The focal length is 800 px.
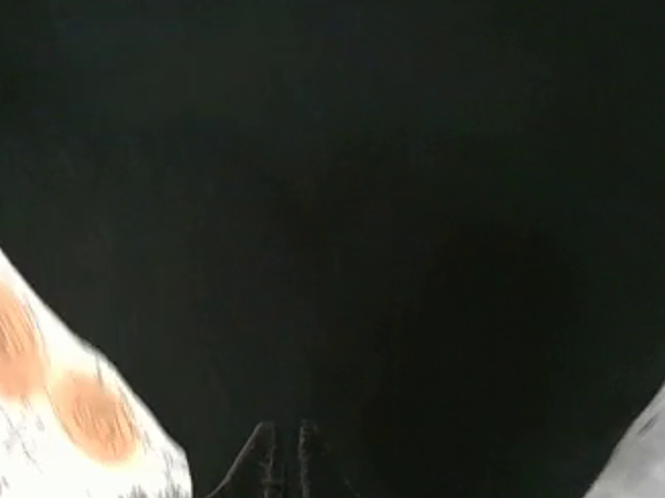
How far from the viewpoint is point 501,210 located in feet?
0.492

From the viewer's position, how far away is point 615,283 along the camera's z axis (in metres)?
0.145

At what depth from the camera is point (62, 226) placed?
7.99 inches

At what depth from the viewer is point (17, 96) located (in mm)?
199

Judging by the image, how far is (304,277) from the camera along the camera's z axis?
0.566 ft

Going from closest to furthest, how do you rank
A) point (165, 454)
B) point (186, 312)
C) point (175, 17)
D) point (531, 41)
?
point (531, 41) < point (175, 17) < point (186, 312) < point (165, 454)

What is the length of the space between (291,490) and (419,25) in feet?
0.284

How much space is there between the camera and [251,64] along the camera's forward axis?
16.3 cm

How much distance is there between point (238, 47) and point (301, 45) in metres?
0.014

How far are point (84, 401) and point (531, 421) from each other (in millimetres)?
127

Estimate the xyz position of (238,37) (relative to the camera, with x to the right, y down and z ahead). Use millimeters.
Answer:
(-19, -41, 162)

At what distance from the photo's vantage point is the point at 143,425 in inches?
8.40

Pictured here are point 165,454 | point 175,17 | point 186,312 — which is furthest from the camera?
point 165,454

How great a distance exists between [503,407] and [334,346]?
38mm

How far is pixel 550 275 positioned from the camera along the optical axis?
14.9 centimetres

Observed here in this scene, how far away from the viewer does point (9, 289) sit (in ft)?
0.730

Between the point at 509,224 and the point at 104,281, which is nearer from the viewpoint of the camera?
the point at 509,224

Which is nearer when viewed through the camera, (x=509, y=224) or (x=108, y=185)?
(x=509, y=224)

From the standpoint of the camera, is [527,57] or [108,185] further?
[108,185]

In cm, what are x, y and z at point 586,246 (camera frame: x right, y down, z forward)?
(4.5, 0.0, 14.5)

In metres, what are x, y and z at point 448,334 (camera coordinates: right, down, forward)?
(0.023, 0.017, 0.161)

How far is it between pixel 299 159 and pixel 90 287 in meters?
0.074

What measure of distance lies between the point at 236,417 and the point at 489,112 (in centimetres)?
9.5
